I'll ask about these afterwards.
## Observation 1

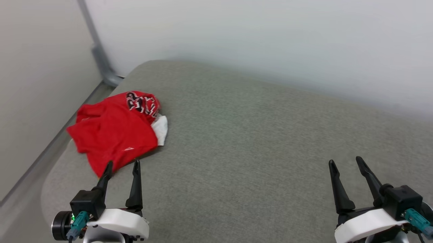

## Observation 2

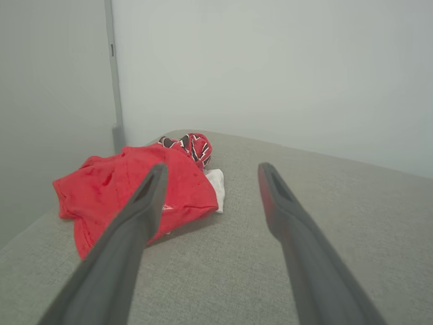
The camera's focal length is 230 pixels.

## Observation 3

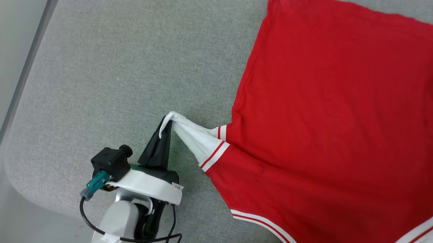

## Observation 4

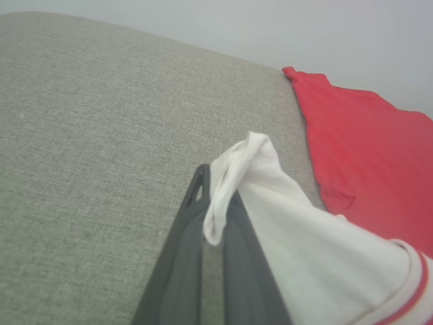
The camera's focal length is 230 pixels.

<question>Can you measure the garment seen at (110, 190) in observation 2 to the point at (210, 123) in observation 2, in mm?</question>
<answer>492 mm.</answer>
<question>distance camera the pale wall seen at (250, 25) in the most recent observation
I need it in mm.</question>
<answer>463 mm.</answer>
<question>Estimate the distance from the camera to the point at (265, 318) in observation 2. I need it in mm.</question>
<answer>204 mm.</answer>
